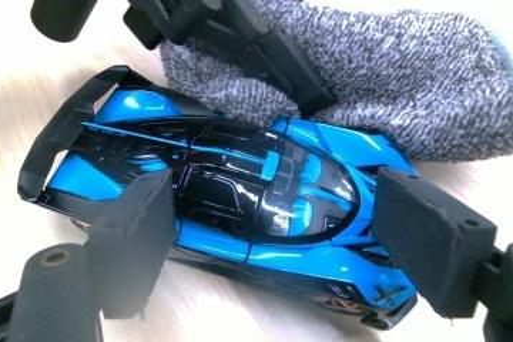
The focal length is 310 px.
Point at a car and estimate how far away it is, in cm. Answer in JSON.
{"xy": [274, 183], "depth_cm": 10.2}
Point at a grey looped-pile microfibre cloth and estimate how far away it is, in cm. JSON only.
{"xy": [415, 67], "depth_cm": 11.4}
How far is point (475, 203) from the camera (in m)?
0.13
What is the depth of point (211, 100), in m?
0.13
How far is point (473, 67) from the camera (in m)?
0.11
